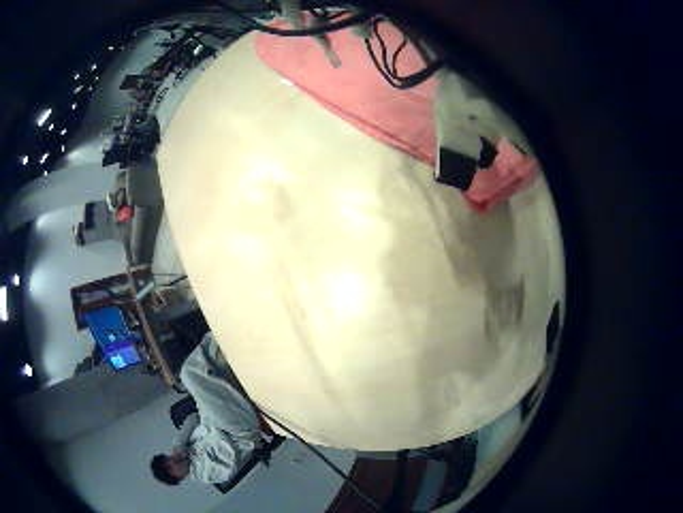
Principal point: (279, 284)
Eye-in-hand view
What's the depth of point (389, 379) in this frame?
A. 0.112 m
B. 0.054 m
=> A
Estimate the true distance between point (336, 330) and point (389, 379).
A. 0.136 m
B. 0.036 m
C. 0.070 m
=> C
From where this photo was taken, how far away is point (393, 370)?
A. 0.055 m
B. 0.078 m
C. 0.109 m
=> C
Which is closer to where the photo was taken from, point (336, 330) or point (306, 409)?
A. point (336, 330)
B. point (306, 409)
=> A
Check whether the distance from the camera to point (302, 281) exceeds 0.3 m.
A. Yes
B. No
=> B
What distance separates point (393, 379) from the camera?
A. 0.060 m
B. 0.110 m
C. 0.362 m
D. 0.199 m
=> B
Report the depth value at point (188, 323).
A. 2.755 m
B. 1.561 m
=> B
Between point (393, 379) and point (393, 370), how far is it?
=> 0.010 m
